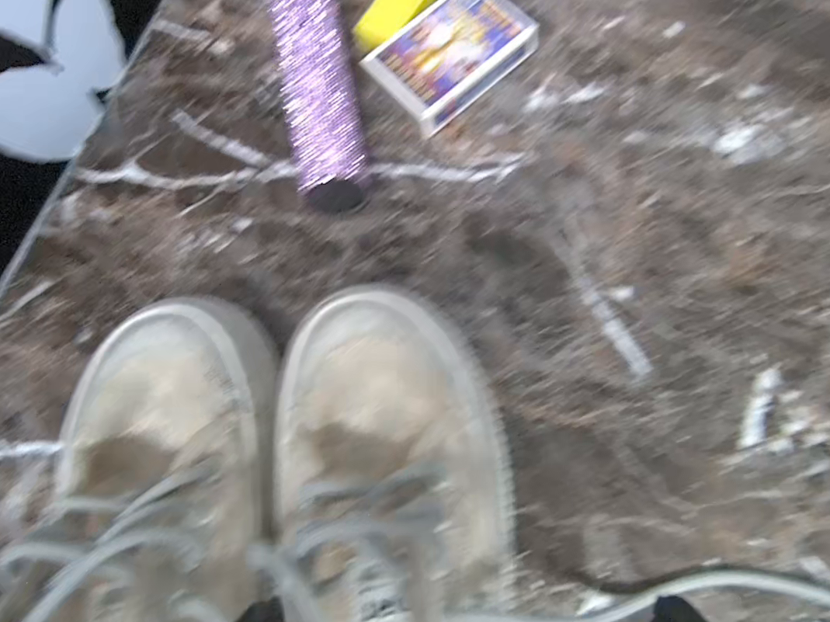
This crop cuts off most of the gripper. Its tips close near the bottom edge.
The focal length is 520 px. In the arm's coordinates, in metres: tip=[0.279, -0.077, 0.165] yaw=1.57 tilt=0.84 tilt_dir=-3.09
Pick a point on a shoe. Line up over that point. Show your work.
Shoe: pixel (126, 583)
Going straight down, the gripper lands at: (473, 584)
Offset right in the image ≈ -0.113 m
Offset up in the image ≈ 0.001 m
Image right, in the arm's axes = (cos(yaw), sin(yaw)) = (cos(1.57), sin(1.57)) = (0.001, 1.000)
Image up, in the arm's axes = (-sin(yaw), cos(yaw)) = (-1.000, 0.001)
Move = offset right × image right + offset up × image up = -0.113 × (0.001, 1.000) + 0.001 × (-1.000, 0.001) = (-0.001, -0.113) m
Target = tip + move = (0.279, -0.077) + (-0.001, -0.113) = (0.278, -0.190) m
Distance to move = √((-0.001)² + (-0.113)²) = 0.113 m
Already lined up (within 0.02 m)? 0.113 ≥ 0.02, so no
